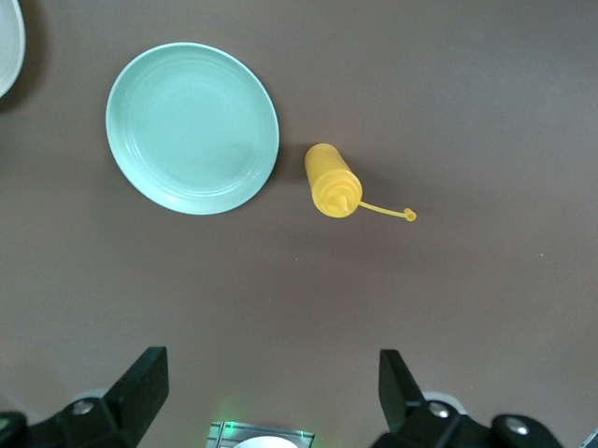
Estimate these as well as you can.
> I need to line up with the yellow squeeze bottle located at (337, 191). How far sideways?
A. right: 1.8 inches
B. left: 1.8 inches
A. right: 1.8 inches
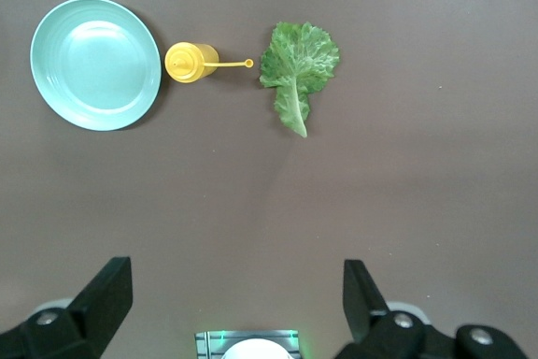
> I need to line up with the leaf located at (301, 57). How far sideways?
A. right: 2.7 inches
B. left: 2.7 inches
A. right: 2.7 inches
